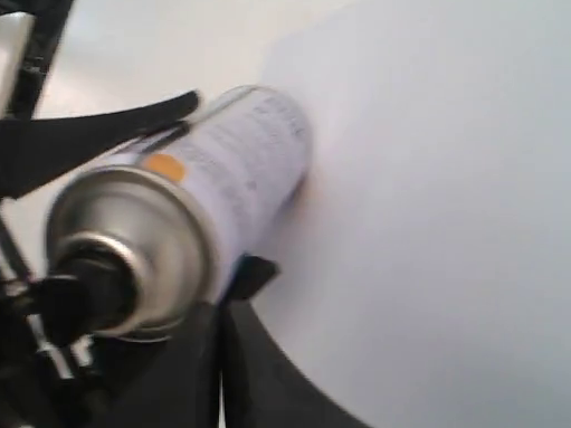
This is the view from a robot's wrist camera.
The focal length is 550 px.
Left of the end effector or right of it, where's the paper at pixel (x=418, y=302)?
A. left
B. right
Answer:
B
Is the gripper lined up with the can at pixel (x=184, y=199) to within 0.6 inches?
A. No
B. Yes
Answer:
A
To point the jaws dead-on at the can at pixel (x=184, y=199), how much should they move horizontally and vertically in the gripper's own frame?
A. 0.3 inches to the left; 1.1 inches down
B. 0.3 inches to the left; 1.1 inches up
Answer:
B
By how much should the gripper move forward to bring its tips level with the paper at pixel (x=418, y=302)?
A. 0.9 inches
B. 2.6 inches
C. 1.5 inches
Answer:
B
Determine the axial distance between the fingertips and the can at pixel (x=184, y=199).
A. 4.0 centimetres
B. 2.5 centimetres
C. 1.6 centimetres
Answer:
A
